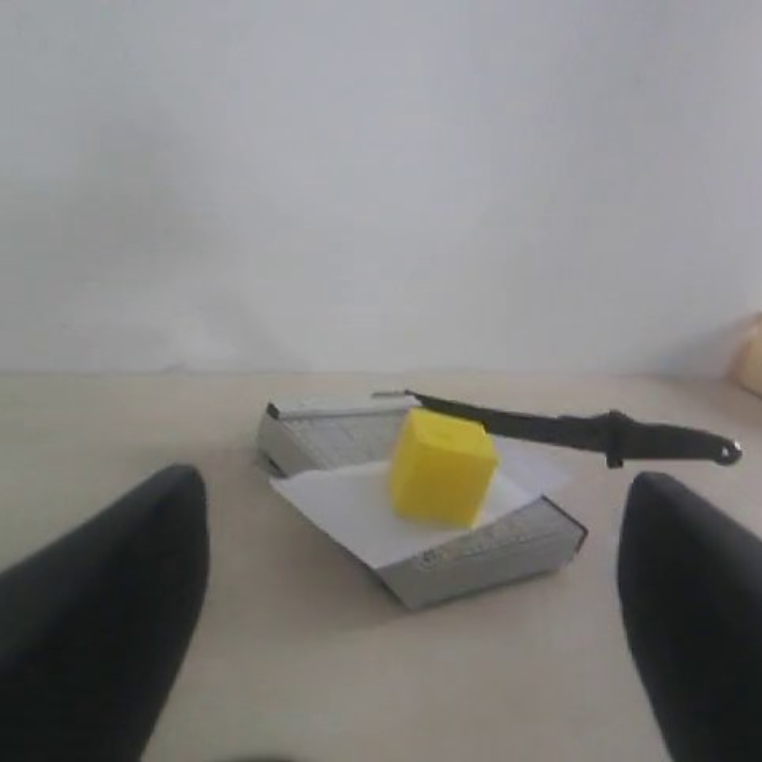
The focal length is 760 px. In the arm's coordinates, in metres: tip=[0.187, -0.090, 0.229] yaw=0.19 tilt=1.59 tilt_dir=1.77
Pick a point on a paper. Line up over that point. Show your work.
Paper: at (346, 500)
Spot straight below the gripper: below the picture
Error right in the picture ≈ 0.023 m
Error up in the picture ≈ 0.378 m
Picture right, in the arm's axes = (cos(yaw), sin(yaw)) = (cos(0.19), sin(0.19)) = (0.982, 0.189)
Picture up, in the arm's axes = (-sin(yaw), cos(yaw)) = (-0.189, 0.982)
Move = error right × picture right + error up × picture up = 0.023 × (0.982, 0.189) + 0.378 × (-0.189, 0.982) = (-0.049, 0.376) m
New position = tip + move = (0.187, -0.090) + (-0.049, 0.376) = (0.138, 0.286) m
Distance to move = √((-0.049)² + 0.376²) = 0.379 m
Lined up before the move (within 0.02 m)? 0.379 ≥ 0.02, so no
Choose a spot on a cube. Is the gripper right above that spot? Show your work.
Cube: at (446, 456)
Spot straight below the gripper: below the picture
Error right in the picture ≈ 0.080 m
Error up in the picture ≈ 0.380 m
Picture right, in the arm's axes = (cos(yaw), sin(yaw)) = (cos(0.19), sin(0.19)) = (0.982, 0.189)
Picture up, in the arm's axes = (-sin(yaw), cos(yaw)) = (-0.189, 0.982)
Move = error right × picture right + error up × picture up = 0.080 × (0.982, 0.189) + 0.380 × (-0.189, 0.982) = (0.007, 0.388) m
New position = tip + move = (0.187, -0.090) + (0.007, 0.388) = (0.194, 0.298) m
Distance to move = √(0.007² + 0.388²) = 0.388 m
Lined up (within 0.02 m)? 0.388 ≥ 0.02, so no
